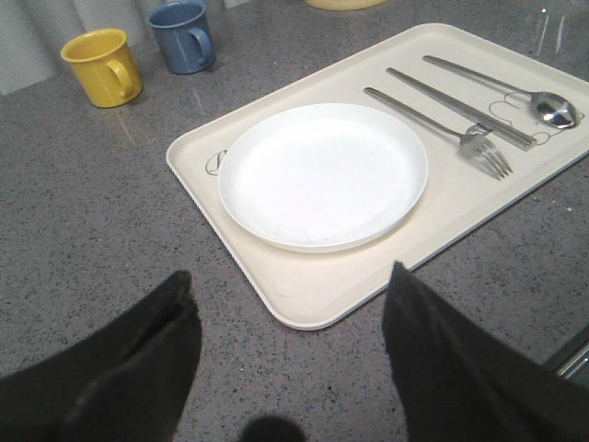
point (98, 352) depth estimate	0.075 meters.
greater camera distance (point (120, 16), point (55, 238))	Point (120, 16).
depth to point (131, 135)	0.504 meters.
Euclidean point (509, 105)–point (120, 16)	0.528 meters.
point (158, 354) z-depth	0.086 meters.
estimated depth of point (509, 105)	0.445 meters.
